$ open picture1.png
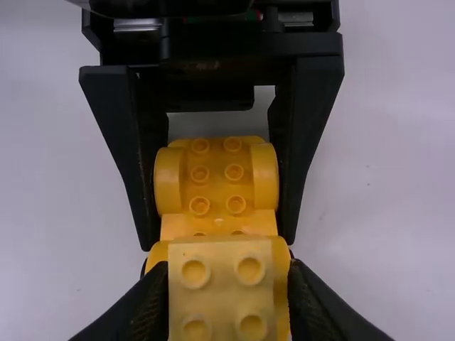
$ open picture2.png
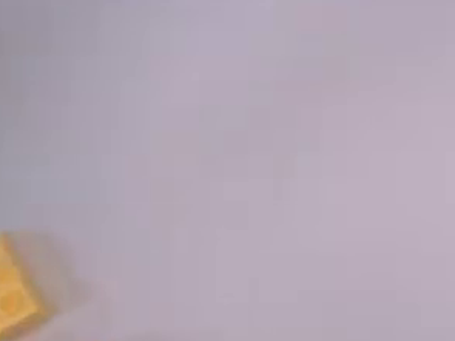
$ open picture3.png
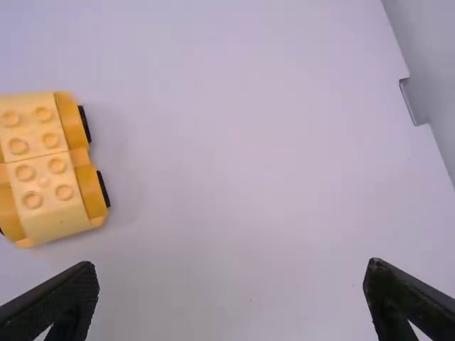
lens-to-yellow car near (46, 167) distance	16 cm
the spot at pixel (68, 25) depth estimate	22 cm
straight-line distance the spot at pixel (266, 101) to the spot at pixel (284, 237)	13 cm
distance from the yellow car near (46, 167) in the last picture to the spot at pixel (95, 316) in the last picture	10 cm
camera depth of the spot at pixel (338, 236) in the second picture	30 cm
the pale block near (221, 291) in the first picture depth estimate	8 cm
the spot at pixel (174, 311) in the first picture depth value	8 cm
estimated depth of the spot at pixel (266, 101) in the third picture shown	27 cm
